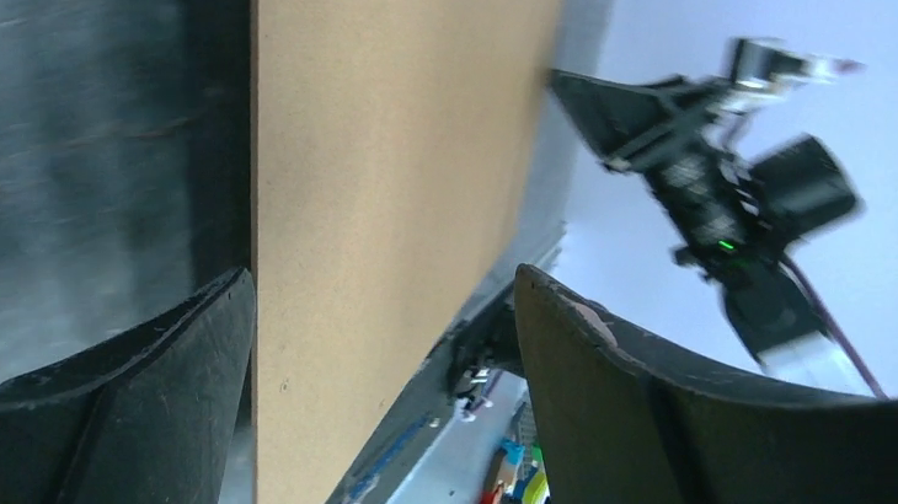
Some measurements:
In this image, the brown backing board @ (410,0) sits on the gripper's right.
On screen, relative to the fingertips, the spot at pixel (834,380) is lower.
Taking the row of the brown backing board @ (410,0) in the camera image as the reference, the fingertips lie below it.
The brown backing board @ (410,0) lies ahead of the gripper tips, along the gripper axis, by 13.6 centimetres.
